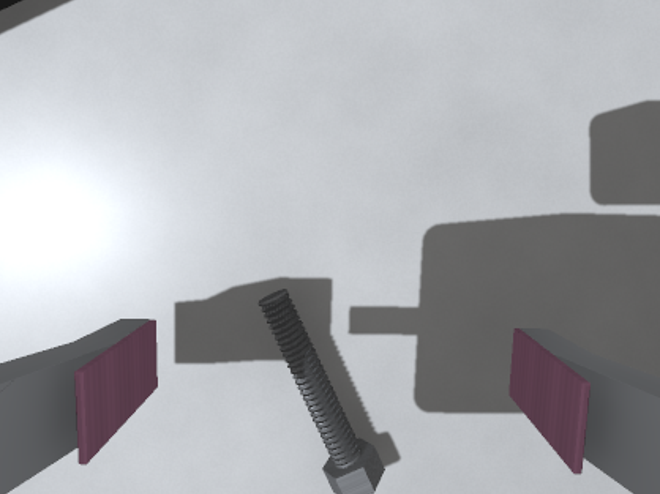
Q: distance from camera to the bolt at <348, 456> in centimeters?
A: 13.2 cm
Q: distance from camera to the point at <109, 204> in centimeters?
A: 13.4 cm
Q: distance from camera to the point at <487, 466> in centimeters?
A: 14.5 cm
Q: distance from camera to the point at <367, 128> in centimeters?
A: 13.2 cm
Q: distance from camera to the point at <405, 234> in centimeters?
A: 13.5 cm
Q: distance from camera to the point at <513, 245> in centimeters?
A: 13.6 cm
